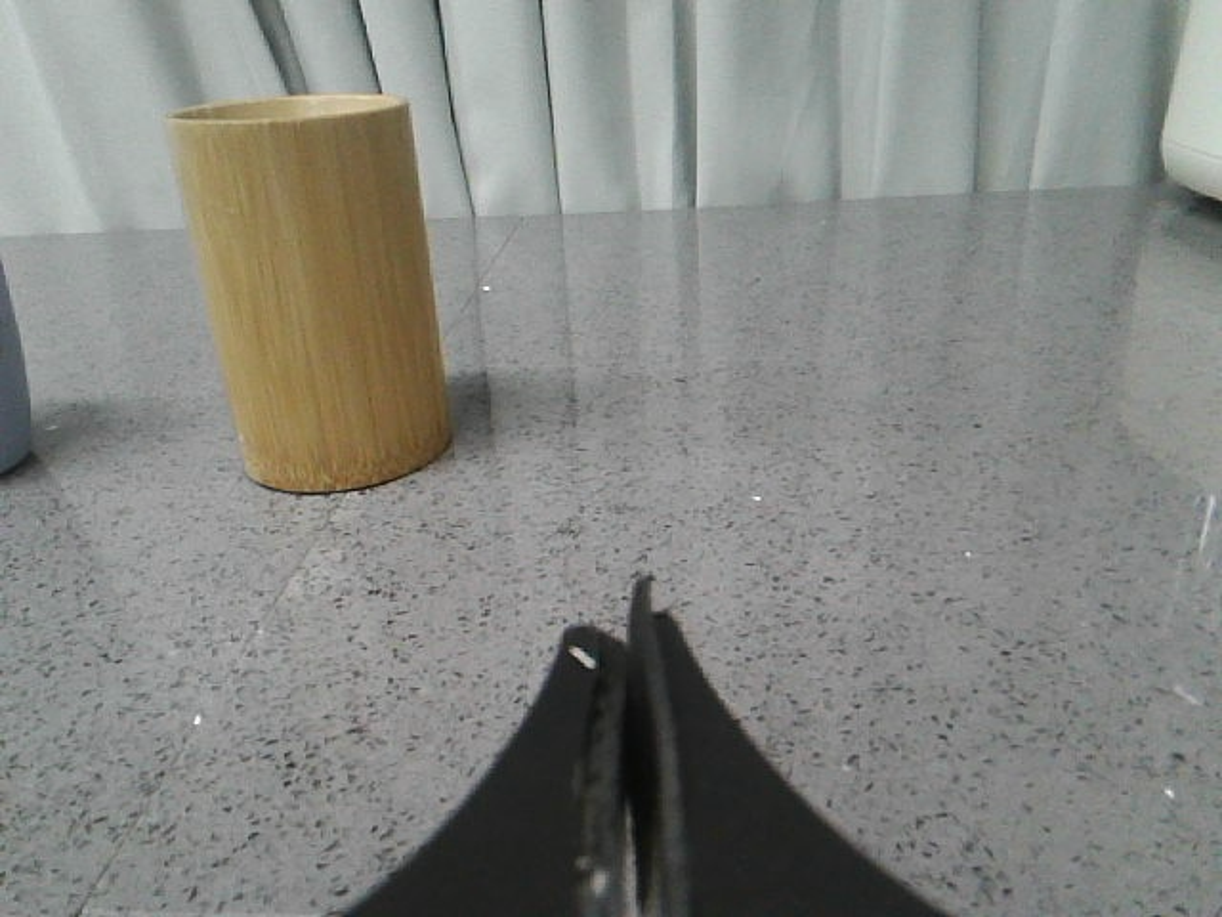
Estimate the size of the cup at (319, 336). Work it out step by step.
Actual size ≈ 15.0 cm
Edge pixels: (285, 97), (341, 489)
Size in the image = √((341 − 285)² + (489 − 97)²) = 396 px
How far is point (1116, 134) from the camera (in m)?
0.694
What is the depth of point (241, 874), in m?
0.196
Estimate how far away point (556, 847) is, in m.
0.069
